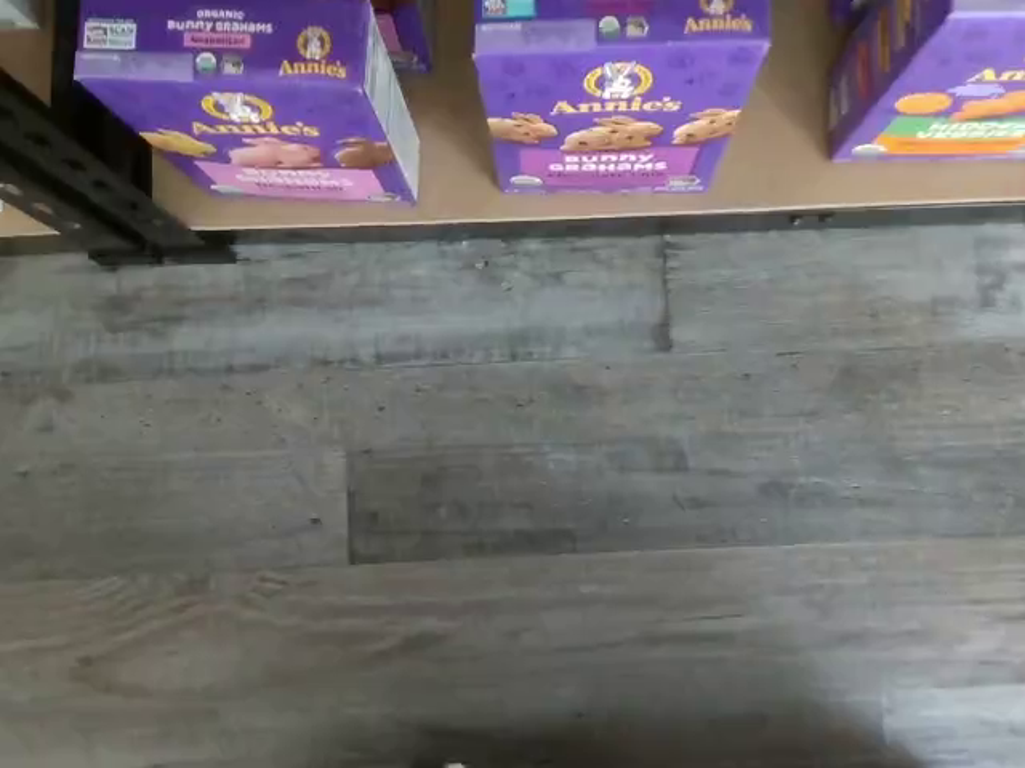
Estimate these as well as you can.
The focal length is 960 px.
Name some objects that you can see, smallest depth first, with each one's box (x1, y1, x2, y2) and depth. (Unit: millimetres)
1. purple snack box: [75, 0, 420, 202], 474 mm
2. purple snack box: [474, 0, 770, 194], 498 mm
3. purple snack box: [830, 0, 1025, 162], 516 mm
4. black metal shelf rack: [0, 0, 234, 267], 531 mm

